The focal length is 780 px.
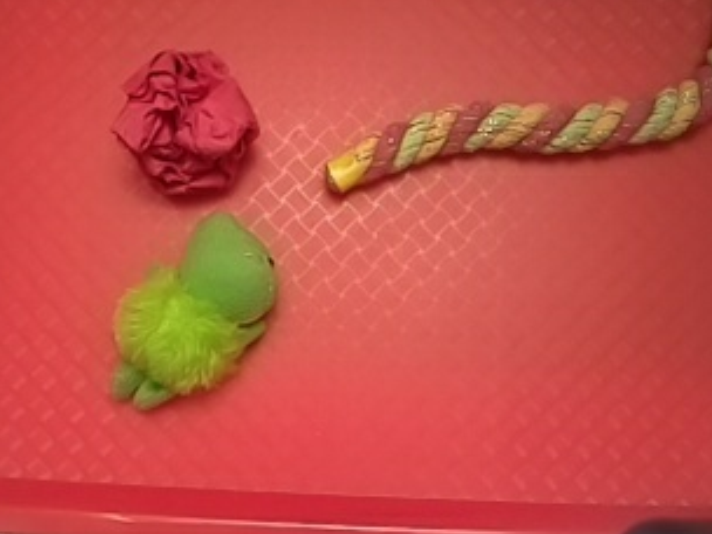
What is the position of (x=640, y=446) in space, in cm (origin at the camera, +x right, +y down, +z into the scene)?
(10.6, 6.6, 29.1)

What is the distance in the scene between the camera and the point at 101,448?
27.4 centimetres

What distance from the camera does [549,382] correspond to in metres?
0.292

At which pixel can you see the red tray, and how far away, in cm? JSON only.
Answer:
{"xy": [544, 404], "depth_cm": 29.0}

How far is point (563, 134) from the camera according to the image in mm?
300

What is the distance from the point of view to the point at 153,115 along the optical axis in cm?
27.1

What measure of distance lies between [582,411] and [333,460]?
9.4 cm

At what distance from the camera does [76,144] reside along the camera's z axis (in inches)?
11.51

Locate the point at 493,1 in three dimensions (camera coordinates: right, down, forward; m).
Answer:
(0.054, -0.105, 0.315)

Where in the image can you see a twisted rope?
(591, 122)

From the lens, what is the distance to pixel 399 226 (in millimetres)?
297

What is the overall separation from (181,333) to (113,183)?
6.9 cm

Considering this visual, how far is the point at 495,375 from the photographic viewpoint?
0.290m

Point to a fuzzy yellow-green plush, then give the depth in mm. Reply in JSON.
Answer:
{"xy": [195, 315], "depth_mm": 267}

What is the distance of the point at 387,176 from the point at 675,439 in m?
0.145

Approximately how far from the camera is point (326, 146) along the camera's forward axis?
0.982 ft

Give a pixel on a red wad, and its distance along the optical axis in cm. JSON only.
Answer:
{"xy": [186, 122], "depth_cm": 27.2}

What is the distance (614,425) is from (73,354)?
0.666ft
